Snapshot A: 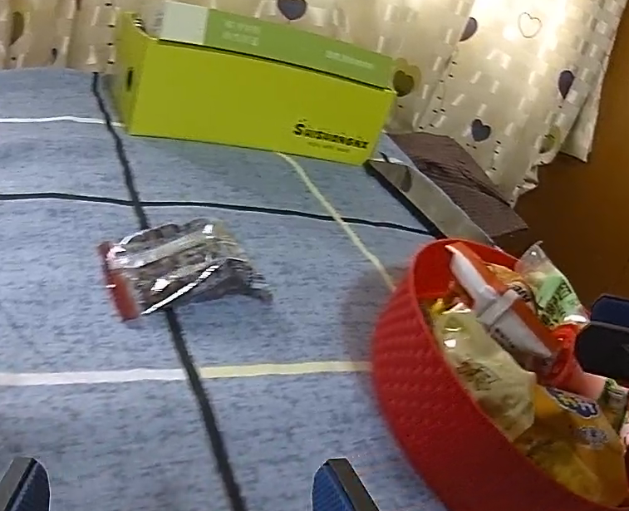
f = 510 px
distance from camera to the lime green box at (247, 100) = 470 millimeters
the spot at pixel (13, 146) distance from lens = 344 millimeters
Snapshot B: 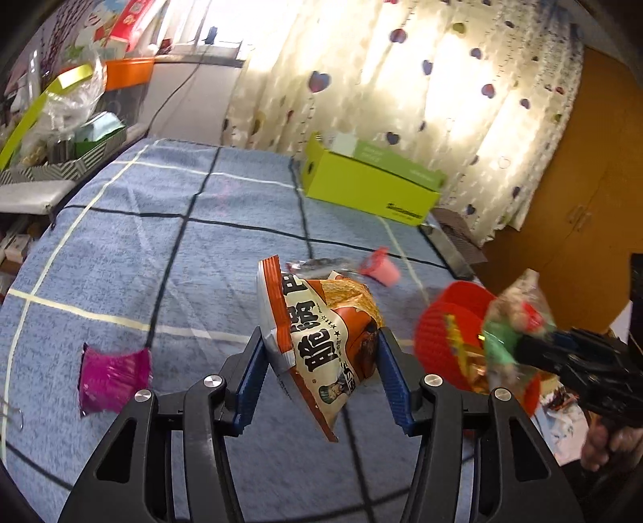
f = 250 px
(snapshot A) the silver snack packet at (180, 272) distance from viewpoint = 271 millimeters
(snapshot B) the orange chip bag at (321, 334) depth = 100 millimeters
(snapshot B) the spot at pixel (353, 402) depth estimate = 193 millimeters
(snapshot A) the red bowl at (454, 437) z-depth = 222 millimeters
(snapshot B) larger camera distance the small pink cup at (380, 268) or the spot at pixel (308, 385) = The small pink cup at (380, 268)
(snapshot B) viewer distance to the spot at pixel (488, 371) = 143 millimeters
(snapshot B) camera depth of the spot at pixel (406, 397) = 71 millimeters
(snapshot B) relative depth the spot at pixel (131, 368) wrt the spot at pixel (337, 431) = -45 millimeters
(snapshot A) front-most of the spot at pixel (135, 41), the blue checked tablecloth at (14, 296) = The blue checked tablecloth at (14, 296)
